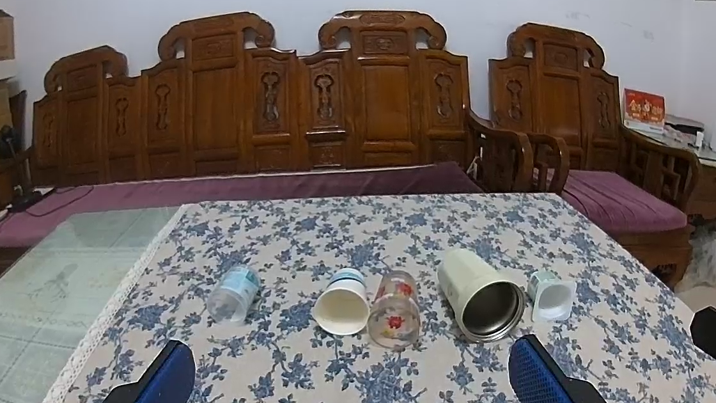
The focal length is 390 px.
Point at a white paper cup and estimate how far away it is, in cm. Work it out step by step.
Location: (341, 308)
Edges: (325, 290), (367, 317)
Size in the image = sqrt((367 - 325)^2 + (317 - 290)^2) = 50 px
Physical size ≈ 6.5 cm
Distance from the camera = focal length * physical size / size in the image = 390 * 6.5 / 50 = 50.7 cm
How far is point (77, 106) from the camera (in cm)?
146.3
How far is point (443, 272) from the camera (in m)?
0.556
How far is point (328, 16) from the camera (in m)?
1.444
